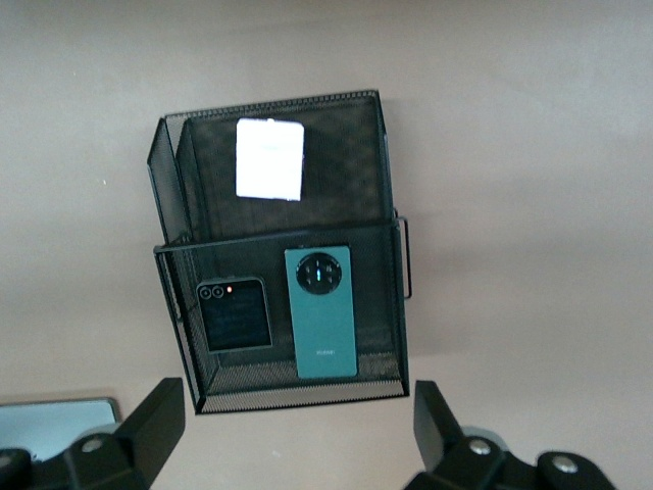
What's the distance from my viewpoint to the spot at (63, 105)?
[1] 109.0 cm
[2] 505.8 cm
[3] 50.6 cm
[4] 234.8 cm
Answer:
3
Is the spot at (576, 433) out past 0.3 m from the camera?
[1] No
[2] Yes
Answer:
2
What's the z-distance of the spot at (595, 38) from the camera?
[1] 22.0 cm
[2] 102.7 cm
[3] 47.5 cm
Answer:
3
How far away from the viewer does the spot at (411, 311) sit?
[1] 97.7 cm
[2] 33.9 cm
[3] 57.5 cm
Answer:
3
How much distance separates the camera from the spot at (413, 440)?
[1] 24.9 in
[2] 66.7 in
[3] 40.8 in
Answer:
1
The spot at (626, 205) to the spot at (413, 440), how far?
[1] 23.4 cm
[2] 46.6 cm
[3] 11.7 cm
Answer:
2
